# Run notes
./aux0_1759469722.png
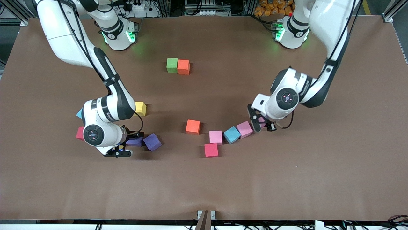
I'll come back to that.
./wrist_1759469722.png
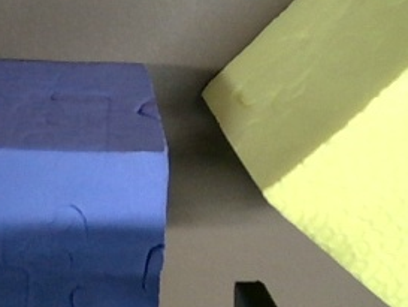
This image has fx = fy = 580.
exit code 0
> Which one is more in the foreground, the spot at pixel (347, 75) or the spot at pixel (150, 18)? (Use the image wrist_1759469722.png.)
The spot at pixel (347, 75).
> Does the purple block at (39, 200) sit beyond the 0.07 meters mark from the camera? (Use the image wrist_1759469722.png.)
Yes.
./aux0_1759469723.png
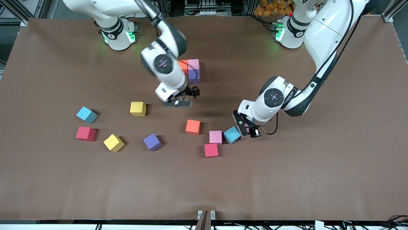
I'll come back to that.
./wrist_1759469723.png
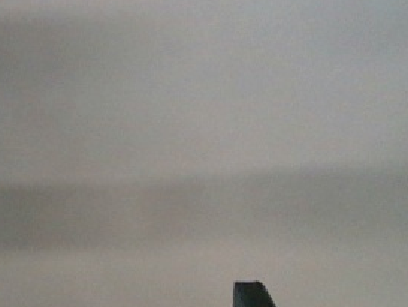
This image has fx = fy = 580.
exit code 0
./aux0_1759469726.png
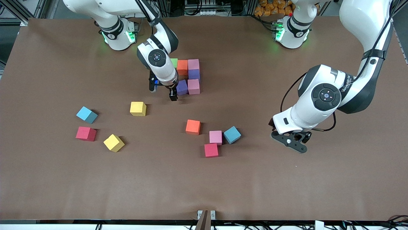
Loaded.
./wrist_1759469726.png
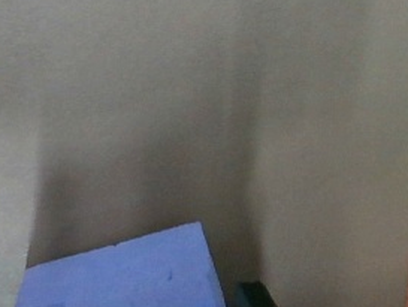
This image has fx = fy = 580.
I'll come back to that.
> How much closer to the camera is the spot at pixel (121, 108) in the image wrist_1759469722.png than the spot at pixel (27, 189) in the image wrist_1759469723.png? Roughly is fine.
0.12 meters.
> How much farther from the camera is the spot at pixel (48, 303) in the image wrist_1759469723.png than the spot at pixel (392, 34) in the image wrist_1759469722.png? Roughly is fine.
0.16 meters.
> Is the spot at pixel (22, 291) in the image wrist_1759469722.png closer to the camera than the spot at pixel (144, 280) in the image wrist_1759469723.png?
Yes.
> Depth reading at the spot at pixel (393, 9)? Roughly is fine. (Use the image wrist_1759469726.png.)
About 0.19 meters.
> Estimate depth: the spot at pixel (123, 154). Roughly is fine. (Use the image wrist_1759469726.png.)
About 0.18 meters.
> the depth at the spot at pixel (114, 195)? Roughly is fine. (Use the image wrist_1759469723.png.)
About 0.27 meters.
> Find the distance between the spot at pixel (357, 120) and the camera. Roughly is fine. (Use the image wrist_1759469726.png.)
About 0.20 meters.
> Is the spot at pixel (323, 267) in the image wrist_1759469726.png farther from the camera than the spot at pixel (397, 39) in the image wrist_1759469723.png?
No.
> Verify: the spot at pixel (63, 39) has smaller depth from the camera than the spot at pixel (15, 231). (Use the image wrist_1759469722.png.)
No.
